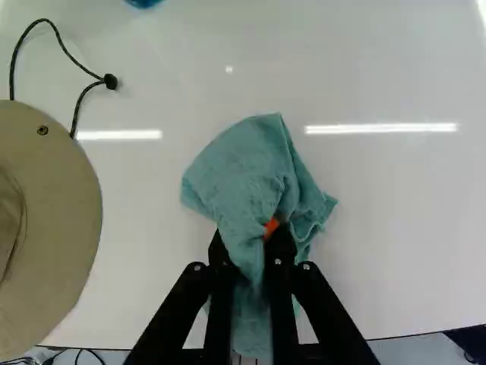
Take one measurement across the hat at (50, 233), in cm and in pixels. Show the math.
Actual span ≈ 26.0 cm
Endpoints: (50, 119), (50, 331)
Span in the image = 331 - 119 = 212 px
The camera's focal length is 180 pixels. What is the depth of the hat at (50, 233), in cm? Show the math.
Distance from the camera = focal length * actual span / span in the image = 180 * 26.0 / 212 = 22.1 cm
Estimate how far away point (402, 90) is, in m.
0.228
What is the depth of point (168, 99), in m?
0.231
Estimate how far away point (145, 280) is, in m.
0.203
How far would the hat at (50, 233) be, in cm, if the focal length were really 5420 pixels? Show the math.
Distance from the camera = focal length * actual span / span in the image = 5420 * 26.0 / 212 = 664.7 cm
